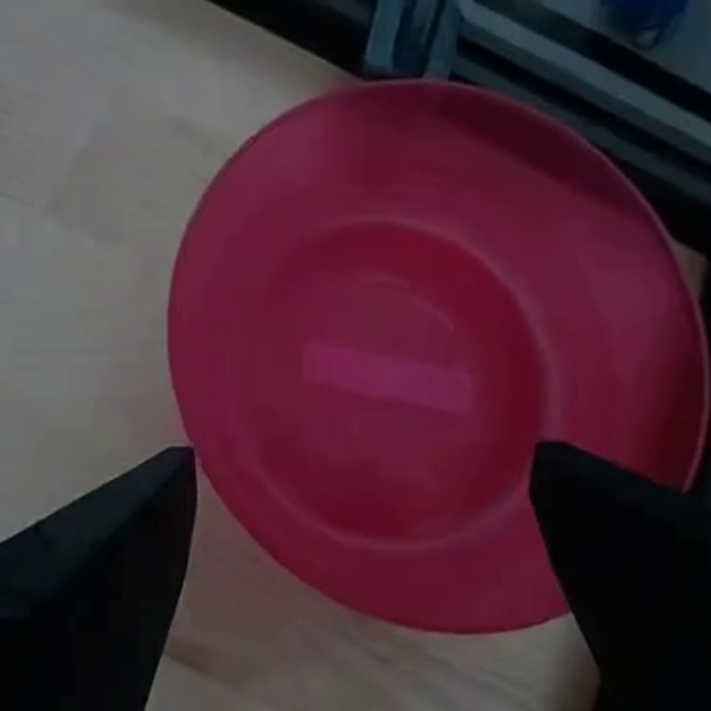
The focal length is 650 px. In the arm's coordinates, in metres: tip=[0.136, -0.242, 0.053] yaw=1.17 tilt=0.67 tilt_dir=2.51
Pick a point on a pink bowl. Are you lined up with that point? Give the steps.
Pink bowl: pixel (441, 346)
Going straight down, the gripper lands at: (308, 496)
Gap right in the picture: about 0.036 m
Gap up in the picture: about 0.040 m
Picture right, in the arm's axes = (cos(yaw), sin(yaw)) = (cos(1.17), sin(1.17)) = (0.390, 0.921)
Picture up, in the arm's axes = (-sin(yaw), cos(yaw)) = (-0.921, 0.390)
Move = gap right * picture right + gap up * picture up = 0.036 * (0.390, 0.921) + 0.040 * (-0.921, 0.390) = (-0.023, 0.049) m
New position = tip + move = (0.136, -0.242) + (-0.023, 0.049) = (0.113, -0.193) m
Length of the move = sqrt((-0.023)^2 + 0.049^2) = 0.054 m
Lined up (within 0.02 m)? 0.054 >= 0.02, so no
